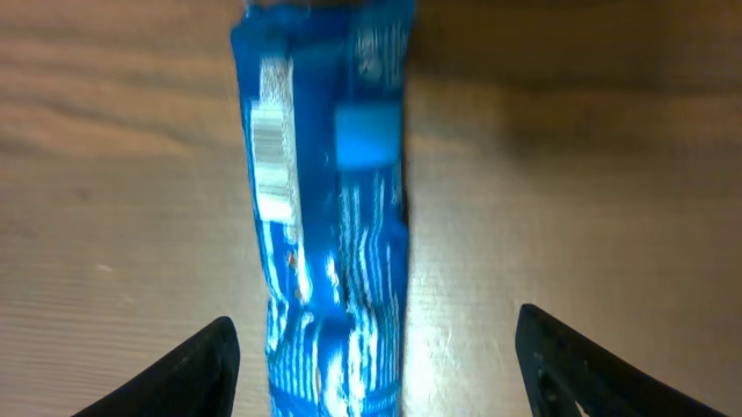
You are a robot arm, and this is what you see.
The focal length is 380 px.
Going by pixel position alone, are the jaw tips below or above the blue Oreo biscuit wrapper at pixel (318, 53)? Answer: Below.
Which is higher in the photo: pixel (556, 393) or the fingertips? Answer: The fingertips.
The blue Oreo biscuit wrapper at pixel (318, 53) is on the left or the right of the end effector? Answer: Left.
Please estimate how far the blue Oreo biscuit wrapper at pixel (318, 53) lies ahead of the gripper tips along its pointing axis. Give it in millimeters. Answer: 41 mm.
